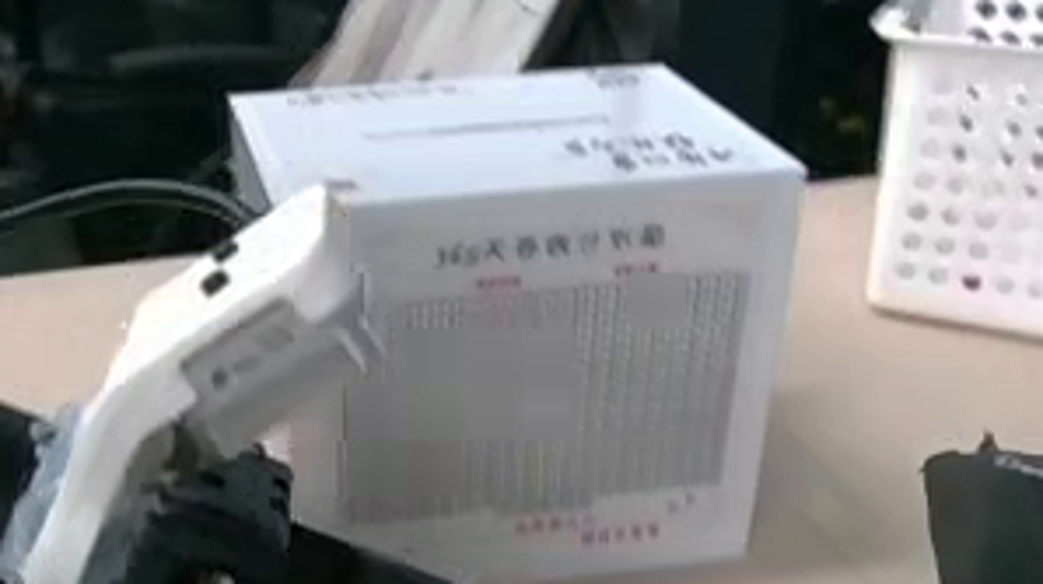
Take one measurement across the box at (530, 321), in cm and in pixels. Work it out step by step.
Real size ≈ 17.9 cm
Edge pixels: (512, 78), (549, 577)
Size in pixels = √((549 − 512)² + (577 − 78)²) = 500 px
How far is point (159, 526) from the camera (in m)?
0.253
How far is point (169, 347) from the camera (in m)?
0.240
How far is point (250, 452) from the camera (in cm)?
27.6
